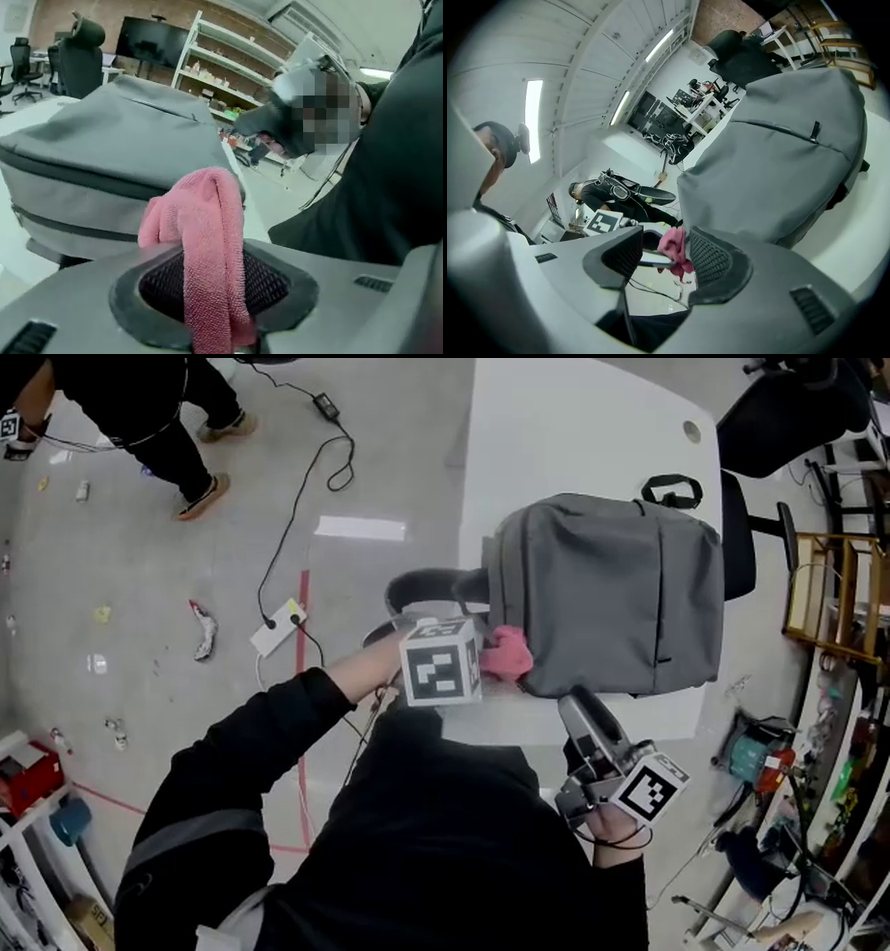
Between point 218,75 and point 225,186, which is nearer the lens? Should be point 225,186.
Kindly provide the distance between the cloth located at 203,210 and point 243,108. No need to be exact. Best guess: 2956 mm.
Tell me the distance from the viewpoint to the cloth located at 203,210. No need to be exact. Depth: 84 mm.
How far away does point 199,69 sit from the point where this was shot? No need to be exact. 2038 mm, roughly.
Estimate depth: point 243,263. No need to be exact. 78 mm or so.
What's the z-distance of point 114,133 from the camera? No need to be exact. Roughly 152 mm from the viewpoint.
